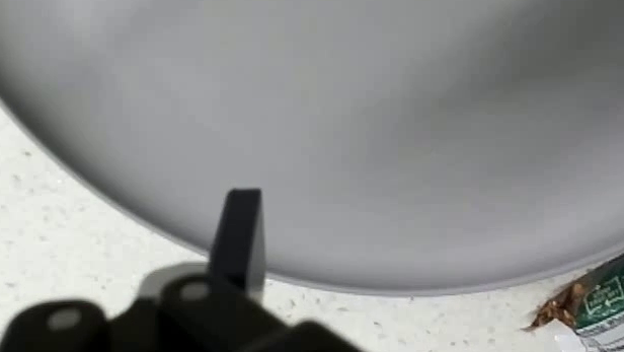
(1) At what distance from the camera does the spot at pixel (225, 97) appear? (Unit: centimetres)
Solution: 24.3 cm.
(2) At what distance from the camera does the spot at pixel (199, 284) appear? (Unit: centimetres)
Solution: 11.6 cm.
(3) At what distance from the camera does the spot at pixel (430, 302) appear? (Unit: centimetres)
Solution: 28.8 cm.
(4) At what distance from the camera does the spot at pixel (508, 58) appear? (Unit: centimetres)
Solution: 21.7 cm.
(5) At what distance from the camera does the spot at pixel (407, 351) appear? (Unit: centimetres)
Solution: 30.7 cm.
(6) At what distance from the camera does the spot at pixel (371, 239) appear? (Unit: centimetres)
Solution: 26.2 cm.
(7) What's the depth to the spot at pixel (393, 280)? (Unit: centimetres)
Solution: 26.6 cm.
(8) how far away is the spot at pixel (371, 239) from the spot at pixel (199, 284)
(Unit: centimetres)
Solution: 15.2 cm.
